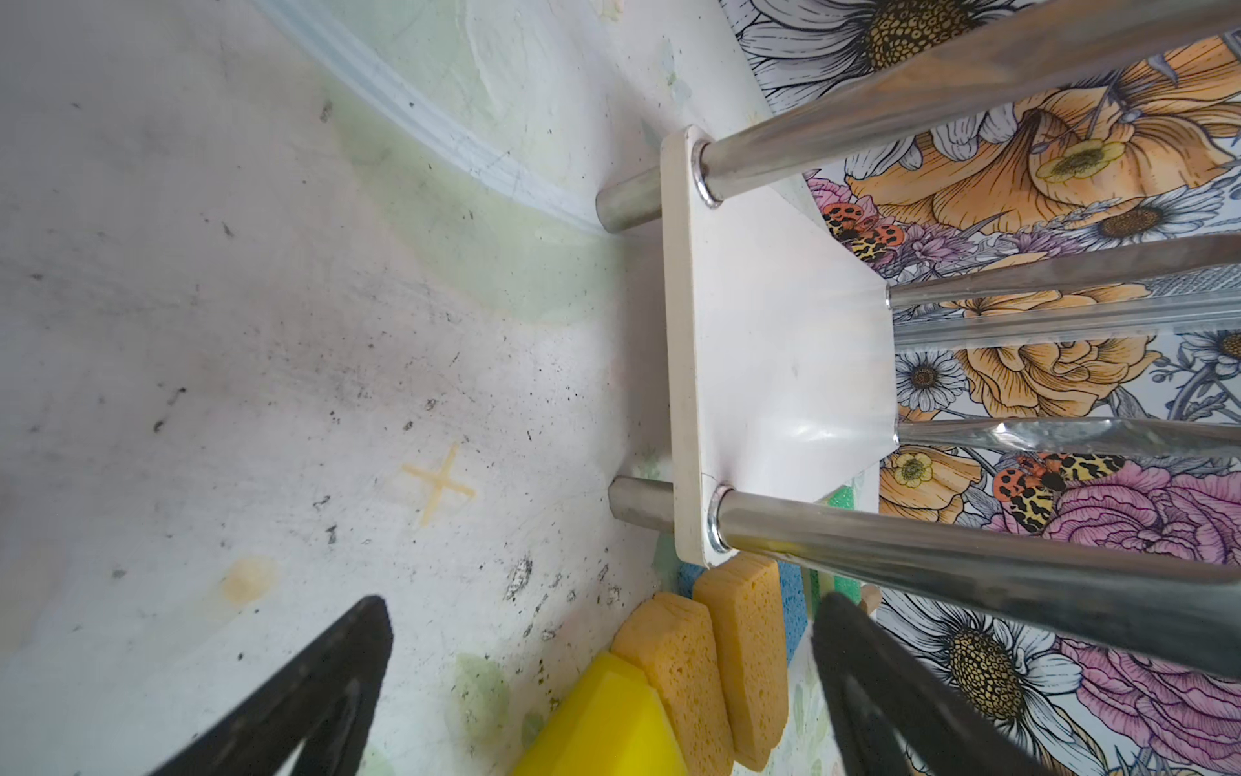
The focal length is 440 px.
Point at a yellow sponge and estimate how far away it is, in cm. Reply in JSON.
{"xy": [666, 639], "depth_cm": 23.1}
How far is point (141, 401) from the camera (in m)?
0.12
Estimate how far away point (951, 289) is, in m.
0.52
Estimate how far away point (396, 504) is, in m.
0.16
